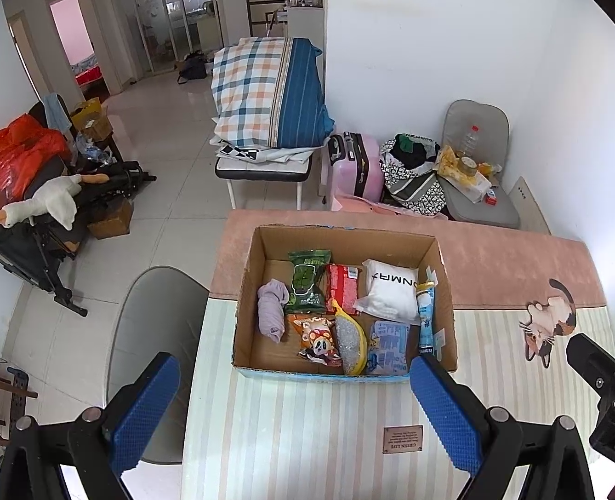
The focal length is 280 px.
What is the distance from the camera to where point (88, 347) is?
1.091 metres

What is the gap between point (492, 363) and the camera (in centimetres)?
44.7

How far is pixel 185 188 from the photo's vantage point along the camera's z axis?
170.6cm

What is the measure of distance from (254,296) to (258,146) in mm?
855

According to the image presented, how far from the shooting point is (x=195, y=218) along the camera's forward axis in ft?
5.099

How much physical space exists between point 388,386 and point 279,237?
32.8 cm

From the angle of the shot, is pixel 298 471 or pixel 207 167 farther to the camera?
pixel 207 167

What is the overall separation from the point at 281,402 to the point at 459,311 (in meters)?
0.390

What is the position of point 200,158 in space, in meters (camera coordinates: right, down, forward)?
(-0.774, -0.686, 1.890)

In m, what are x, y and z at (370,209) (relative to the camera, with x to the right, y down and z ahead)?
(0.266, -0.174, 1.164)

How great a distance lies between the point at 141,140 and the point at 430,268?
101.93 inches

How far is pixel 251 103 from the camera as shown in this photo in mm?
1070

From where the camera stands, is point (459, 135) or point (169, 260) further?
point (169, 260)

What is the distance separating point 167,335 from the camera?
44.7cm

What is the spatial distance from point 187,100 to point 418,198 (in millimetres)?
2617

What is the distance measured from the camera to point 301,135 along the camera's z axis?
111.9 cm

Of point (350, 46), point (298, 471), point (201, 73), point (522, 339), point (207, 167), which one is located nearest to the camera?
point (298, 471)

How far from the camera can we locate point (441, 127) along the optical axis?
116.9cm

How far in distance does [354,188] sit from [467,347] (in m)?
0.847

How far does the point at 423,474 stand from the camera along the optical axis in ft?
1.110

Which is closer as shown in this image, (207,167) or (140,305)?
(140,305)

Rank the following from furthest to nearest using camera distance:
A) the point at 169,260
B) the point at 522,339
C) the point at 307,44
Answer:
1. the point at 169,260
2. the point at 307,44
3. the point at 522,339

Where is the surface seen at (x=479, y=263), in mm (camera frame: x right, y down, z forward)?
(407, 25, 578)
